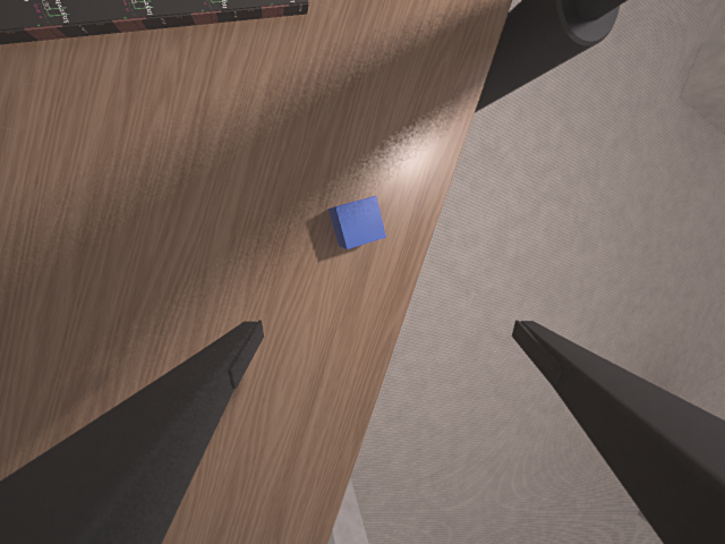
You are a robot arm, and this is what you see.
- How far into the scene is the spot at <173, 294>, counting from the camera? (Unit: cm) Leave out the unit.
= 25.4
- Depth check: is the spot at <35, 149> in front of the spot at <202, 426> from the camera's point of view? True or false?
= False
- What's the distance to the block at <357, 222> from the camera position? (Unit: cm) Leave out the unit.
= 25.0
